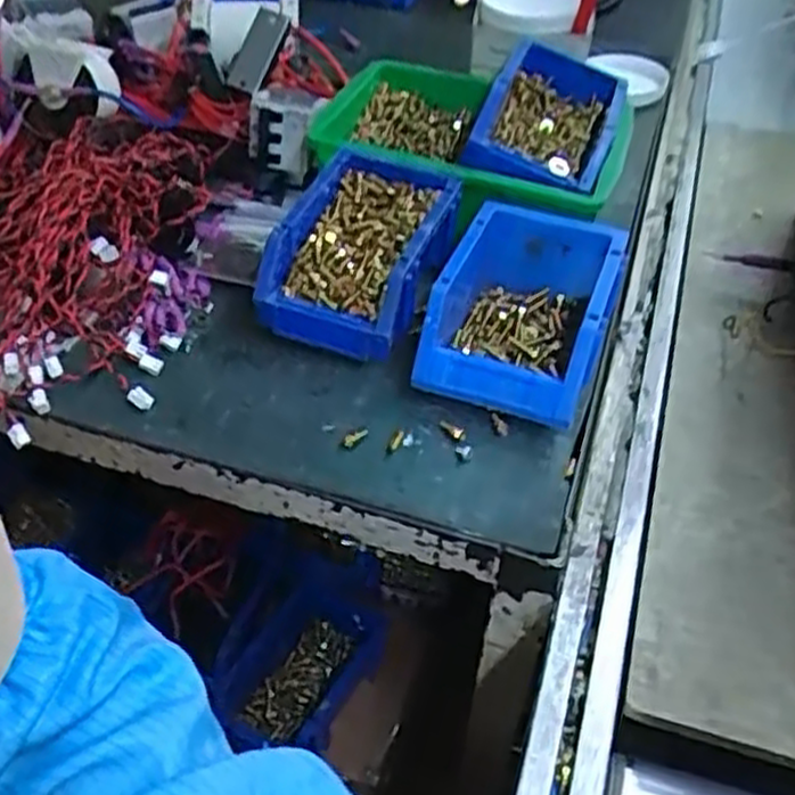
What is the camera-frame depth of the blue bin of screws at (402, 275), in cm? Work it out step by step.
Edge pixels: (383, 157), (320, 348)
True span parallel to the image plane ≈ 15.2 cm
Span in the image = √((383 - 320)² + (348 - 157)²) = 201 px
Focal length ≈ 840 px
Depth = focal length · true span / span in the image = 840 · 15.2 / 201 = 63.5 cm
